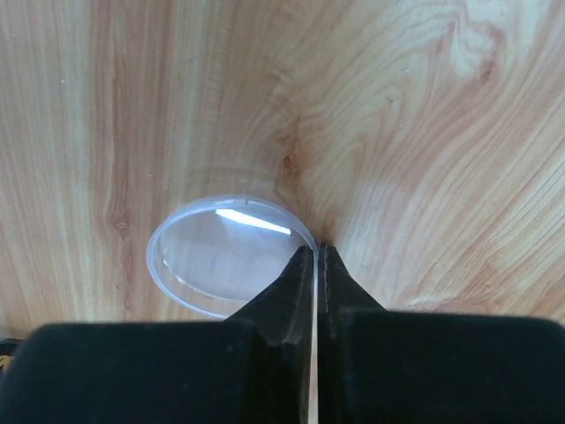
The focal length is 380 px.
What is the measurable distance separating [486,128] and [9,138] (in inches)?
5.95

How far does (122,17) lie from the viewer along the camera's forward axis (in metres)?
0.10

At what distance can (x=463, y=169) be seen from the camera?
120 mm

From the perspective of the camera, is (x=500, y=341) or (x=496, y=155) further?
(x=496, y=155)

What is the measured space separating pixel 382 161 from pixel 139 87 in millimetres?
77

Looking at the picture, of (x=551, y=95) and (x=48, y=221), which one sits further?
(x=48, y=221)

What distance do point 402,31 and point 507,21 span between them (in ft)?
0.09

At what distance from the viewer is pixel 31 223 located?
0.15 m

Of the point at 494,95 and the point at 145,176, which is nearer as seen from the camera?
the point at 494,95

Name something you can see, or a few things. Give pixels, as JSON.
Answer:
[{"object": "clear round lid", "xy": [216, 257]}]

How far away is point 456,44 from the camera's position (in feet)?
0.32

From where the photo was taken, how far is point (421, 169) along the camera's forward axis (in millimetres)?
122

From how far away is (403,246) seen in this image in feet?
0.47

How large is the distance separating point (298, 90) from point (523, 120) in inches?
2.69

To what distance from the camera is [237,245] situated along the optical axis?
151 mm

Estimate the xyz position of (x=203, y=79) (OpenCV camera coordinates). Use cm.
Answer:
(-2.2, -3.8, 11.0)

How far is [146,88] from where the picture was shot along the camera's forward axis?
113mm

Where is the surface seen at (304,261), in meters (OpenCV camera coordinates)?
(0.007, 0.016, 0.122)
